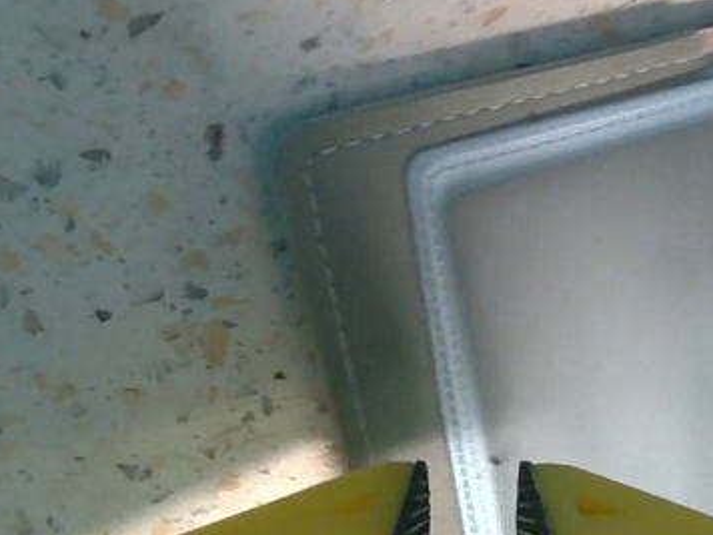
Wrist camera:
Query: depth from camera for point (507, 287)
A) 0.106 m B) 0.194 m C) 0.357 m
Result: A
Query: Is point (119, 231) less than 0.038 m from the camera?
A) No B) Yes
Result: A
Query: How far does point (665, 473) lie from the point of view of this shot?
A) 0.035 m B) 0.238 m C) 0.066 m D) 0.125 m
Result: D
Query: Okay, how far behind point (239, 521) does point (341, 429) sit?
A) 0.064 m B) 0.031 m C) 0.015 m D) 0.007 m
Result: B
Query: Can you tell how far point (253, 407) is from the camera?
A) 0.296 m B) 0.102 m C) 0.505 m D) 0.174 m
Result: B
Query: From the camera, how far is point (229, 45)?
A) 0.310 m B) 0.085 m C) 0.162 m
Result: B
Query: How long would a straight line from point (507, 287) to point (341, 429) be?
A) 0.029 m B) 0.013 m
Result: A
